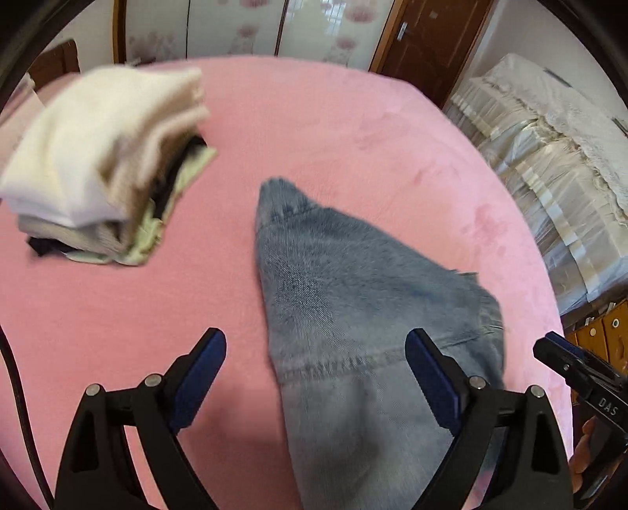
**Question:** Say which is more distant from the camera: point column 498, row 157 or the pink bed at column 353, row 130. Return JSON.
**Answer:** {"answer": "point column 498, row 157"}

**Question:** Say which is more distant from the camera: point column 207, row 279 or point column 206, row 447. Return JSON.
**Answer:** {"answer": "point column 207, row 279"}

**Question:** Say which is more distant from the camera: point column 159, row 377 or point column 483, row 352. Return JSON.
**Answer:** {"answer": "point column 483, row 352"}

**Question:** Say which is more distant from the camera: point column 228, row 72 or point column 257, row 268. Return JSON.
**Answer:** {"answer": "point column 228, row 72"}

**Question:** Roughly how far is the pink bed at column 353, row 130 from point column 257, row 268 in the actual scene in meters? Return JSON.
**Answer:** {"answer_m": 0.404}

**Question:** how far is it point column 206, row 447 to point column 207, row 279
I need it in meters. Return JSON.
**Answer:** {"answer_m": 0.174}

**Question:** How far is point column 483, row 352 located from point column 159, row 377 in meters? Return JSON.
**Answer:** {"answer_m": 0.317}

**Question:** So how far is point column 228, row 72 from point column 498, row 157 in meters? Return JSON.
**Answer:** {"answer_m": 1.267}

